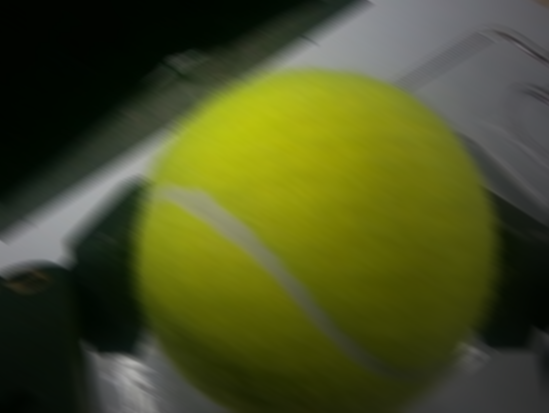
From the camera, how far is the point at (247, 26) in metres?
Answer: 1.271
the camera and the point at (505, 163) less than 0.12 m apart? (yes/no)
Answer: No.
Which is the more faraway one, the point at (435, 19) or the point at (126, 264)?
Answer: point at (435, 19)
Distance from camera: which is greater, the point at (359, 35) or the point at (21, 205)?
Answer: point at (21, 205)
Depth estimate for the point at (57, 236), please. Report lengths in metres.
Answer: 0.269
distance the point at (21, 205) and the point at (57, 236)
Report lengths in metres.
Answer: 1.268
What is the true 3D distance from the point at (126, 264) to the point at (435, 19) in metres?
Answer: 0.293
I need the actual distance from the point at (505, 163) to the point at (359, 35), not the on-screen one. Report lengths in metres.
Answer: 0.153
